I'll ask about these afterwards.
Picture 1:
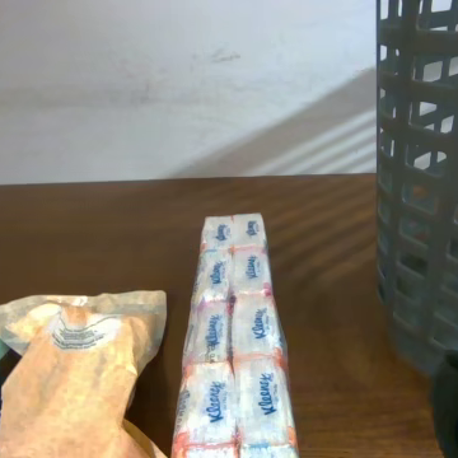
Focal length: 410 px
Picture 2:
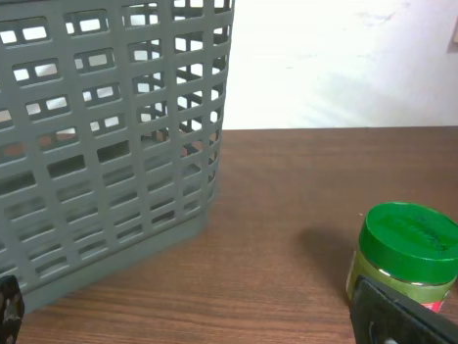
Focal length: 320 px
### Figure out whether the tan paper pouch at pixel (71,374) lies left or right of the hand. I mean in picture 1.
left

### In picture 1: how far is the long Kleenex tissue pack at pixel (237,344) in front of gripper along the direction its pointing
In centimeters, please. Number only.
11.9

